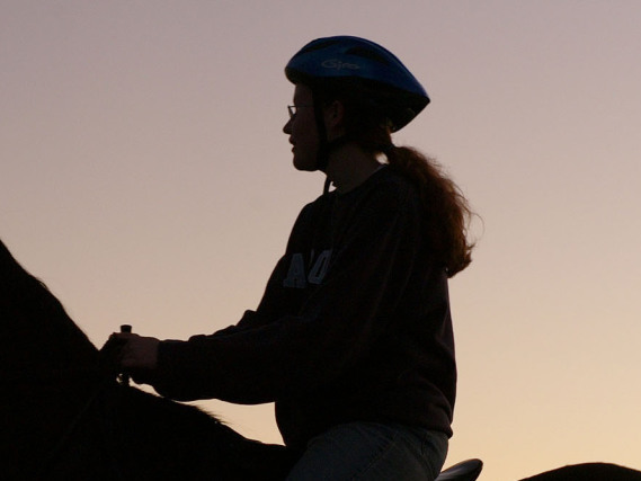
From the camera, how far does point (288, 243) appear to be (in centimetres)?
500

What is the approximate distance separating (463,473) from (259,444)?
0.86 meters

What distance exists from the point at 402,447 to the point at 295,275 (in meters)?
0.73

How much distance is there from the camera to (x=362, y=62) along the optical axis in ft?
15.5

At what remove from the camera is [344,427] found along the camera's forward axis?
436 cm

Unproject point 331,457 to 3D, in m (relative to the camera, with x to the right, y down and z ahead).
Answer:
(0.03, 0.63, 4.30)

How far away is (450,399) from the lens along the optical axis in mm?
4570

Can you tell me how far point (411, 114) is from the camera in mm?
4851

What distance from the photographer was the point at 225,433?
468 centimetres

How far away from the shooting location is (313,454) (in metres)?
4.36

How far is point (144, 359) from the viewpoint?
4306 mm

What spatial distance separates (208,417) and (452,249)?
3.12 feet

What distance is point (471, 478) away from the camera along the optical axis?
5187mm

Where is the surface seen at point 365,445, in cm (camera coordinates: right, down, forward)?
(13, 60, 430)

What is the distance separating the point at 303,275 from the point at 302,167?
0.35m

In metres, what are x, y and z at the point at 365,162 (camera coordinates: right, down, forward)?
(0.14, -0.25, 4.70)

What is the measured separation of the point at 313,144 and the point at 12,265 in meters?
1.03

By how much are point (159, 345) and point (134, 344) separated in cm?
9
